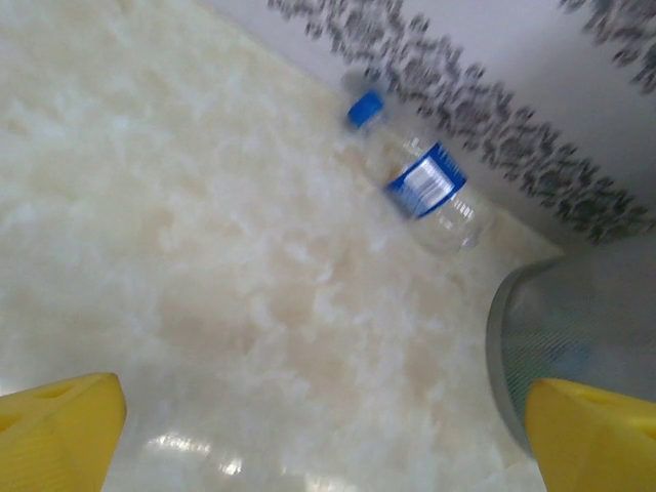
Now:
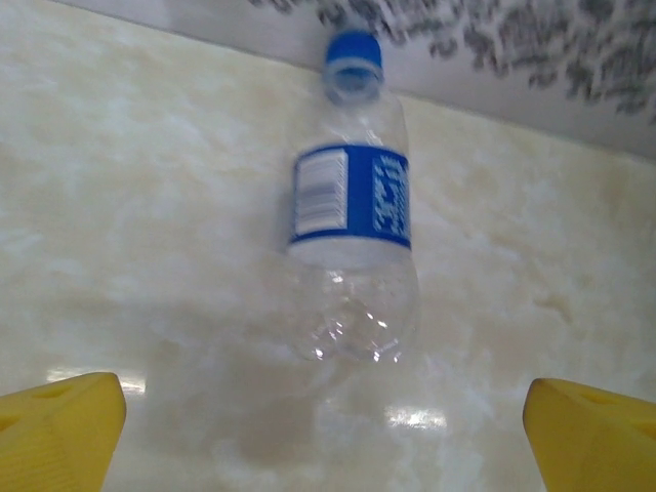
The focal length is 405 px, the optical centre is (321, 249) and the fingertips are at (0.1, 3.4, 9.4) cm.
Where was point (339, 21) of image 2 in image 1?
[375, 77]
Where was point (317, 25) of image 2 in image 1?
[361, 75]
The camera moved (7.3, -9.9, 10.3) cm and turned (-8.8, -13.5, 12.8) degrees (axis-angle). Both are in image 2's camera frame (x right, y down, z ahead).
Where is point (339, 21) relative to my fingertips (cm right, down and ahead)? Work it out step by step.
In image 1: (375, 77)
Lens distortion: small
Corrected for the turn = (375, 77) rotated by (8.8, 13.5, -12.8) degrees = (432, -34)
Disparity in x = 432 − 339 = 93 px
Pixels from centre = 432 − 321 = 111 px
Depth = (focal length × move right − pixels from centre × move ahead) / disparity = (405 × 7.3 − 111 × 10.3) / 93 = (2956.5 − 1143.3) / 93 = 1813.2 / 93 = 19.5 cm
Right of the camera ≈ 0.9 cm
Down from the camera ≈ -11.1 cm
From the fingertips = (right, down, depth) − fingertips = (0.9, -11.1, 19.5) − (0.1, 3.4, 9.4) = (0.8, -14.5, 10.1) cm
Would the fingertips close on that exact spot? no
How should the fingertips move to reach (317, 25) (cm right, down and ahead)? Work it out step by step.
In image 1: (361, 75)
Lens distortion: small
Corrected for the turn = (361, 75) rotated by (8.8, 13.5, -12.8) degrees = (415, -31)
Disparity in x = 415 − 317 = 98 px
Pixels from centre = 415 − 321 = 94 px
Depth = (focal length × move right − pixels from centre × move ahead) / disparity = (405 × 7.3 − 94 × 10.3) / 98 = (2956.5 − 968.2) / 98 = 1988.3 / 98 = 20.3 cm
Right of the camera ≈ -0.2 cm
Down from the camera ≈ -11.4 cm
From the fingertips = (right, down, depth) − fingertips = (-0.2, -11.4, 20.3) − (0.1, 3.4, 9.4) = (-0.3, -14.8, 10.9) cm
Would the fingertips close on that exact spot? no
